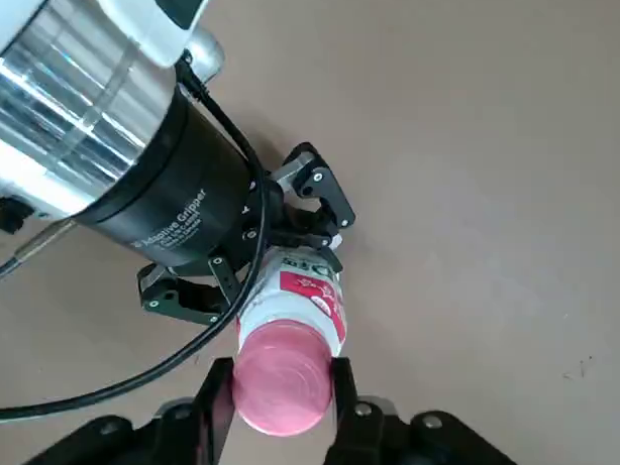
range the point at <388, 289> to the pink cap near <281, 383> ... 22 cm
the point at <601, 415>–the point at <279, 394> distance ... 38 cm
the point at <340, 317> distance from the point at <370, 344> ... 18 cm
